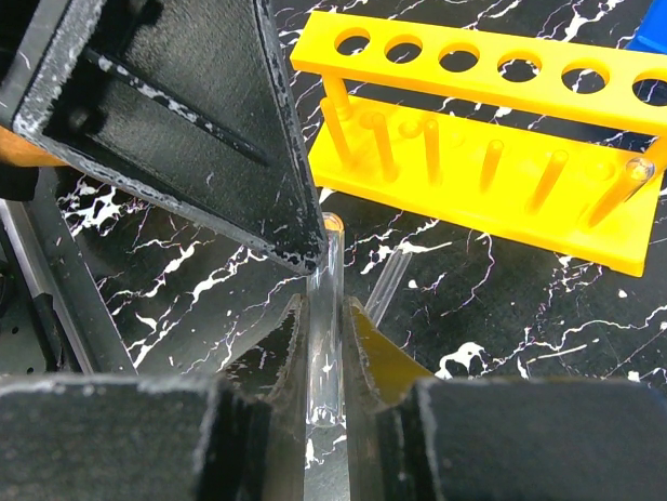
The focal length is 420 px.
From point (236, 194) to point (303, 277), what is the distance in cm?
19.0

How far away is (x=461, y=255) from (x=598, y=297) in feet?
0.280

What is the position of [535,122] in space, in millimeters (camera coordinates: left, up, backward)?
(-146, 92, -306)

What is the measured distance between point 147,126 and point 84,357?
0.932ft

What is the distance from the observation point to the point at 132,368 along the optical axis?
31.2cm

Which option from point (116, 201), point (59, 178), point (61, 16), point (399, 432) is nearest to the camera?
point (399, 432)

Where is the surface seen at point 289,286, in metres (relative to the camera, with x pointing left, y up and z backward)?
(0.032, -0.026, -0.305)

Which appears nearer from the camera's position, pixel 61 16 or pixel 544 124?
pixel 61 16

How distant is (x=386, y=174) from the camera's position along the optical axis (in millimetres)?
291

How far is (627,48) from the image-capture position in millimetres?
301

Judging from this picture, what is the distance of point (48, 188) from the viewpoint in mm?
393

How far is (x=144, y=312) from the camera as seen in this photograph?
32.4 cm

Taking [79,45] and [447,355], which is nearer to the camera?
[79,45]

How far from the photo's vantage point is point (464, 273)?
0.281 metres

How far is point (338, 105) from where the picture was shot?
308mm

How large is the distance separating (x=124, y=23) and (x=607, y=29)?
0.357 m

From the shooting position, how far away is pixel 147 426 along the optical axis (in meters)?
0.032
